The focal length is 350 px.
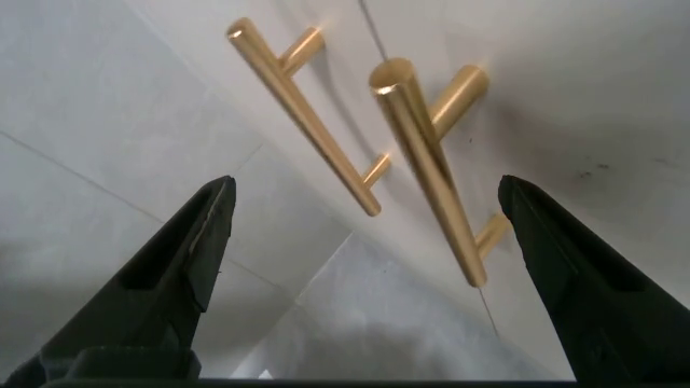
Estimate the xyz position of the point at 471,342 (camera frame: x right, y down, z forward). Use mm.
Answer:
(253, 295, 692)

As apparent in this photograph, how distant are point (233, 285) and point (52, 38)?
1.759ft

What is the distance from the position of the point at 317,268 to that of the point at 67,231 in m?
0.535

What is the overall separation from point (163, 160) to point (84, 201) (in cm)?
12.6

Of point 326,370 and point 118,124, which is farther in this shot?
point 326,370

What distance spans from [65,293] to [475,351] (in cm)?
73.3

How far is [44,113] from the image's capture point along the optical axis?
462mm

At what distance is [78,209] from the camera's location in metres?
0.533

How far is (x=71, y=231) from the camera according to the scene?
540mm

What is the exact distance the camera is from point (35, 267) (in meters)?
0.533

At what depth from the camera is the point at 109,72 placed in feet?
1.572

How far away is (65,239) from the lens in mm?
540

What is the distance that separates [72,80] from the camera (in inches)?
18.19

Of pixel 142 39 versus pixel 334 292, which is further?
pixel 334 292

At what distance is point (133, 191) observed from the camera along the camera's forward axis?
56.7 cm

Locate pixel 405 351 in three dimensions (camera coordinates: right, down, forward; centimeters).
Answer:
(13.0, 33.1, 72.9)

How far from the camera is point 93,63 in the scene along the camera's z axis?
46.5 cm

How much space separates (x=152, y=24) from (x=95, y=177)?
0.240m

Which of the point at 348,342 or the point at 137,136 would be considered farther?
the point at 348,342

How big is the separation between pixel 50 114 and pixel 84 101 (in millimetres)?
43

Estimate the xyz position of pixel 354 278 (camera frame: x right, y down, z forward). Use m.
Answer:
(0.027, 0.211, 0.863)
